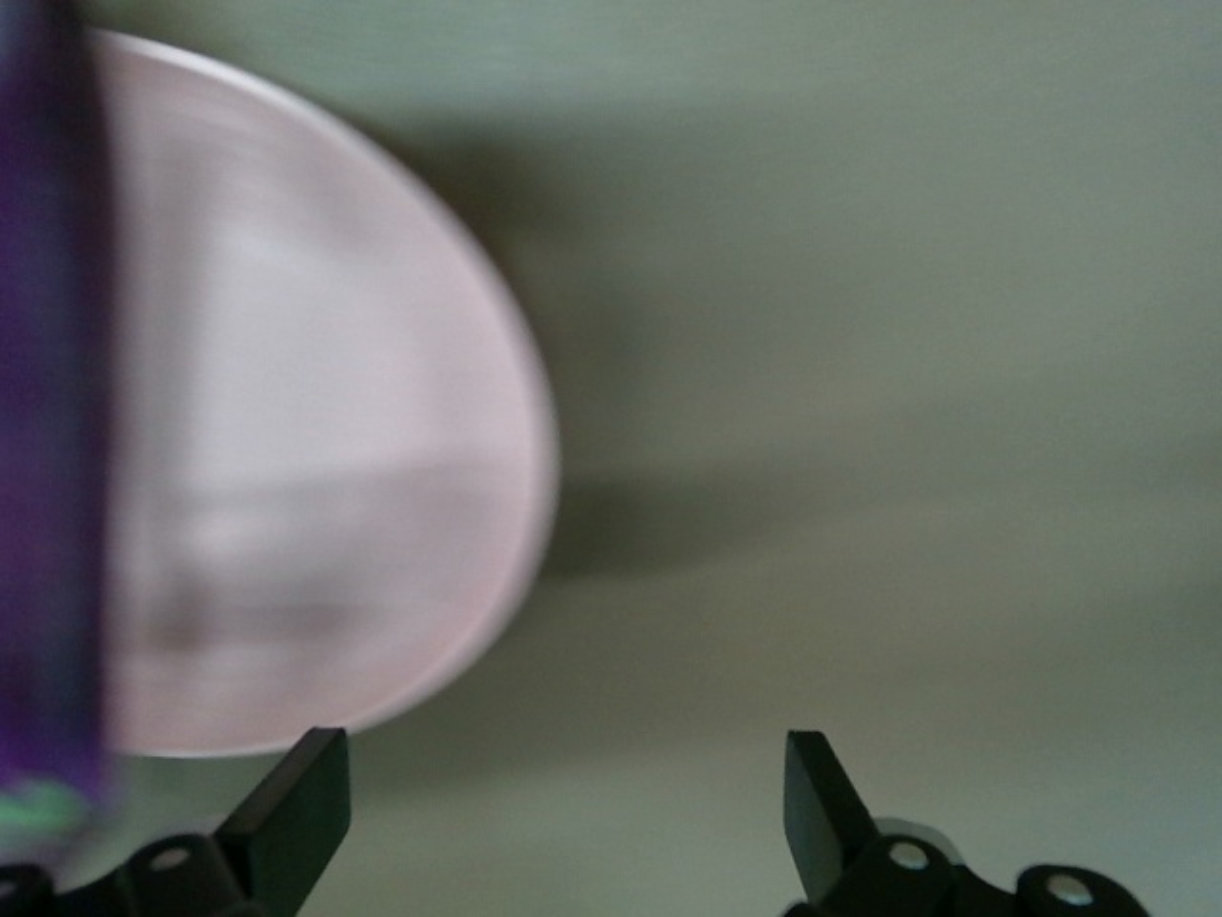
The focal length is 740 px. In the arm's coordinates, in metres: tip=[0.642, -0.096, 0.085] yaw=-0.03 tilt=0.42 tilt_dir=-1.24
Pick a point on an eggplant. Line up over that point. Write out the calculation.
Eggplant: at (48, 421)
Spot straight below the gripper: (543, 538)
Error right in the picture ≈ -0.111 m
Error up in the picture ≈ 0.065 m
Picture right, in the arm's axes = (cos(yaw), sin(yaw)) = (cos(-0.03), sin(-0.03)) = (1.000, -0.030)
Picture up, in the arm's axes = (-sin(yaw), cos(yaw)) = (0.030, 1.000)
Move = error right × picture right + error up × picture up = -0.111 × (1.000, -0.030) + 0.065 × (0.030, 1.000) = (-0.109, 0.068) m
Goal = tip + move = (0.642, -0.096) + (-0.109, 0.068) = (0.533, -0.028) m
Distance to move = √((-0.109)² + 0.068²) = 0.128 m
Lined up before the move (within 0.02 m)? 0.128 ≥ 0.02, so no
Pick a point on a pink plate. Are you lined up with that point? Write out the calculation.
Pink plate: at (327, 421)
Spot straight below the gripper: (543, 538)
Error right in the picture ≈ -0.058 m
Error up in the picture ≈ 0.048 m
Picture right, in the arm's axes = (cos(yaw), sin(yaw)) = (cos(-0.03), sin(-0.03)) = (1.000, -0.030)
Picture up, in the arm's axes = (-sin(yaw), cos(yaw)) = (0.030, 1.000)
Move = error right × picture right + error up × picture up = -0.058 × (1.000, -0.030) + 0.048 × (0.030, 1.000) = (-0.057, 0.050) m
Goal = tip + move = (0.642, -0.096) + (-0.057, 0.050) = (0.585, -0.046) m
Distance to move = √((-0.057)² + 0.050²) = 0.076 m
Lined up (within 0.02 m)? 0.076 ≥ 0.02, so no
